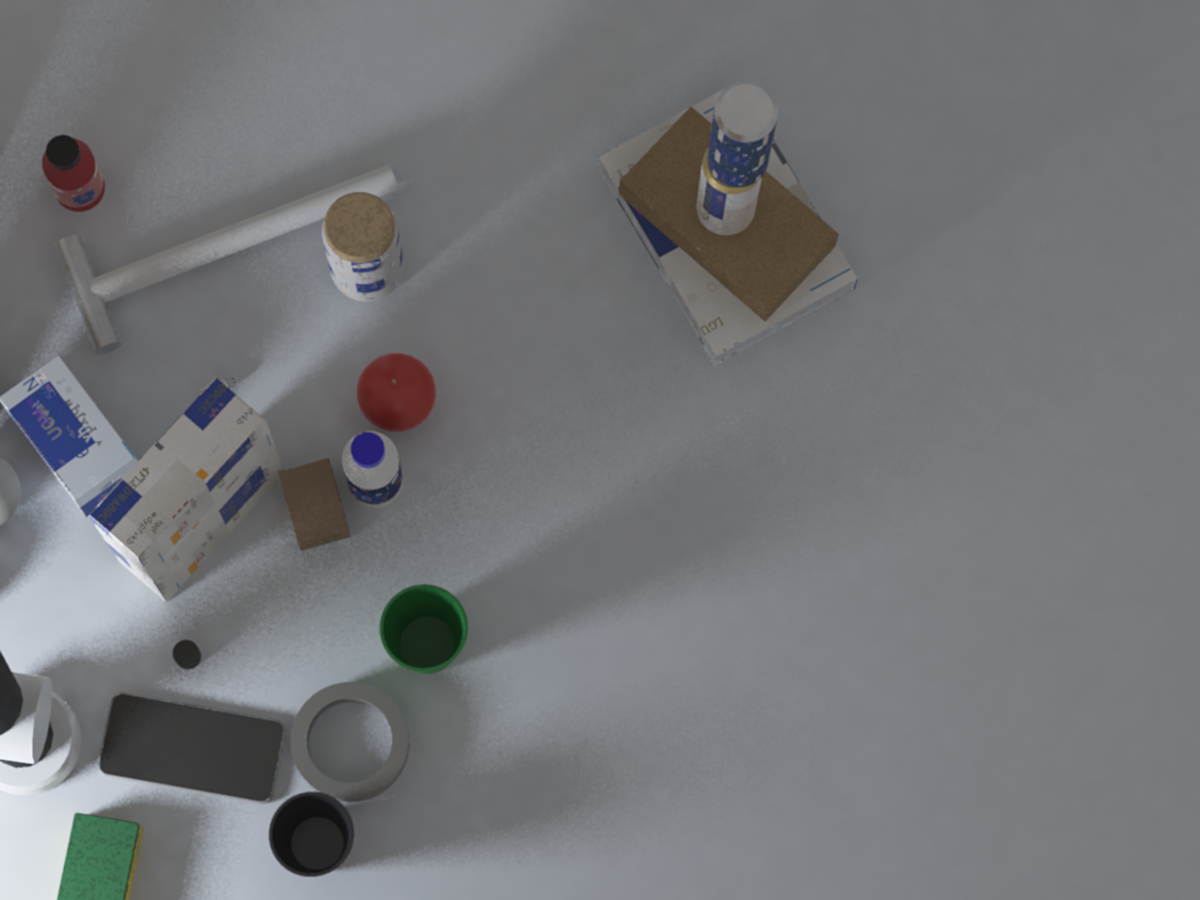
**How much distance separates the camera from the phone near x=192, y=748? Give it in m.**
Roughly 2.96 metres.

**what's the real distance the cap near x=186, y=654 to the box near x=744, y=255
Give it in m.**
~0.62 metres

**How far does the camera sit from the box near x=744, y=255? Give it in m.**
Roughly 2.99 metres from the viewpoint.

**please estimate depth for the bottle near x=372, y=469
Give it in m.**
I'd say 2.91 metres.

